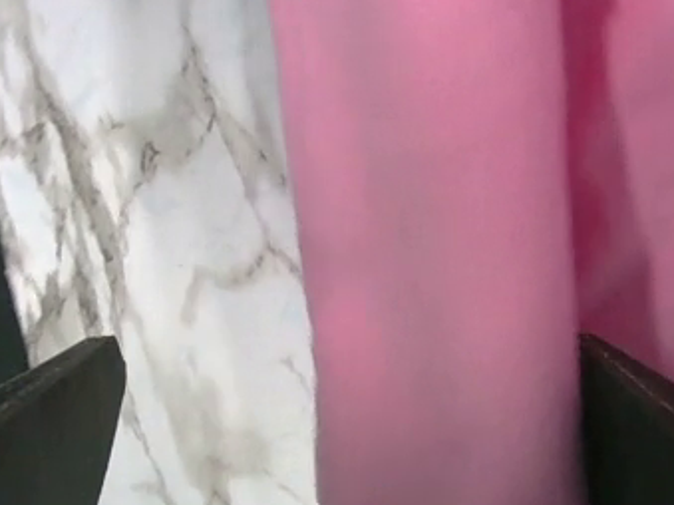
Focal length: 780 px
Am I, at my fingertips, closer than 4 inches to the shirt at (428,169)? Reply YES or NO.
YES
